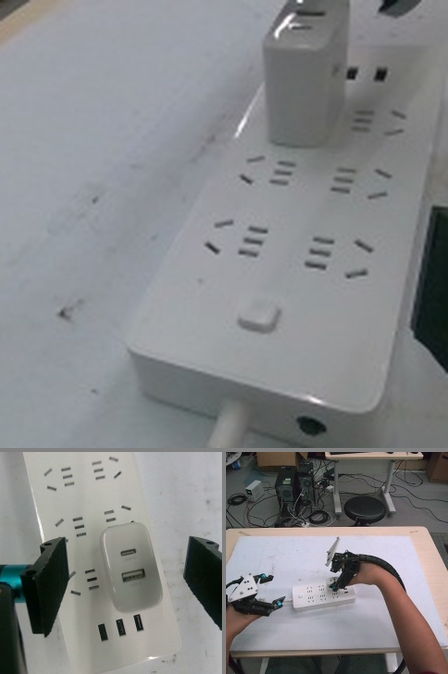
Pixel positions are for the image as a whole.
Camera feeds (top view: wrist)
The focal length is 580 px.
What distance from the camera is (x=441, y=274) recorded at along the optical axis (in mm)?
102

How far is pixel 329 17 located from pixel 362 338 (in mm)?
133

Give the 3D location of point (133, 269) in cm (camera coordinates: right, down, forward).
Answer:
(-4.2, 2.1, 26.3)

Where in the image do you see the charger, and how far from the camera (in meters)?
[303, 75], 0.239 meters

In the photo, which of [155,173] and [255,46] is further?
[255,46]

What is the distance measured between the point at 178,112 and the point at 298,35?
0.427 feet

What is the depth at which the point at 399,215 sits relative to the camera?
0.23 meters

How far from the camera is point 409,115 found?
0.27 metres

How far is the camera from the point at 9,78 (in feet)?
1.39

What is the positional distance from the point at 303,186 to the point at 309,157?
19 millimetres

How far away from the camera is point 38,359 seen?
231mm

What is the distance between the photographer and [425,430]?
19.6 centimetres

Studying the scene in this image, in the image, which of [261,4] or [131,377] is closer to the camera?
[131,377]

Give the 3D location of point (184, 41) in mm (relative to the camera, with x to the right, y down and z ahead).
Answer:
(-30, -134, 423)

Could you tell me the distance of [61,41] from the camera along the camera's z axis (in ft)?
1.50

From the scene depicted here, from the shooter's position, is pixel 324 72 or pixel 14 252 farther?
pixel 14 252

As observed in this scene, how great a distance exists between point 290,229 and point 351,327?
5.0cm

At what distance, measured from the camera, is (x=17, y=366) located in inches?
9.03
